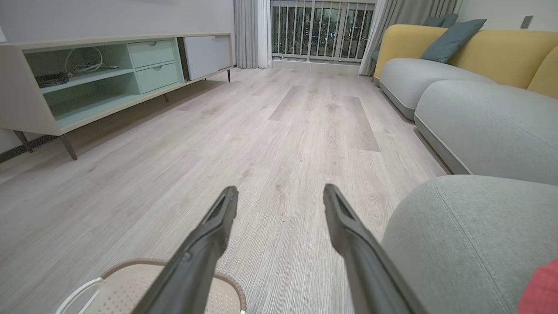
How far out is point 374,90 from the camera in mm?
2605

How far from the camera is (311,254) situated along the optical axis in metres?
0.65

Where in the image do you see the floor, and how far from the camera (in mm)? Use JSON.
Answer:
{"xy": [304, 131], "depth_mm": 1475}

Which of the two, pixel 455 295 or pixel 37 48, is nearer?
pixel 455 295

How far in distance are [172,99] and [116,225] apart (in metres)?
1.59

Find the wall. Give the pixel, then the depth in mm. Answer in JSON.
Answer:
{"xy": [109, 18], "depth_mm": 1449}

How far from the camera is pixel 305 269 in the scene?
611 mm

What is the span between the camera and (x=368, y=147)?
50.92 inches

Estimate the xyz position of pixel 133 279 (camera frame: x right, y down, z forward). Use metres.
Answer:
(-0.303, 0.255, 0.448)

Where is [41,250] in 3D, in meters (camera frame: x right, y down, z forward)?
(-0.724, 0.283, 0.631)

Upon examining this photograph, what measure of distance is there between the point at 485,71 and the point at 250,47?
125.36 inches

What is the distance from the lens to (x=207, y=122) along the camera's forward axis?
1.57 meters

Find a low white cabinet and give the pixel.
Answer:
[109,83]

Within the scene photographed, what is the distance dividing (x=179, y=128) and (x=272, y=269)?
1177mm

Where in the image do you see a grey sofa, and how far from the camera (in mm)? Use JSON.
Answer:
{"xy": [479, 114], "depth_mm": 877}

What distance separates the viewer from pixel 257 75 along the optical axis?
10.848 ft

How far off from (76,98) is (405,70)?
2427 millimetres

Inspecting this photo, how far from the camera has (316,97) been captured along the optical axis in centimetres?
225.3

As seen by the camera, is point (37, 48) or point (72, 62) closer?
point (37, 48)

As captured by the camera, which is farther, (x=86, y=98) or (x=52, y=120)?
(x=86, y=98)

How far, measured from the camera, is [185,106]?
186.1cm
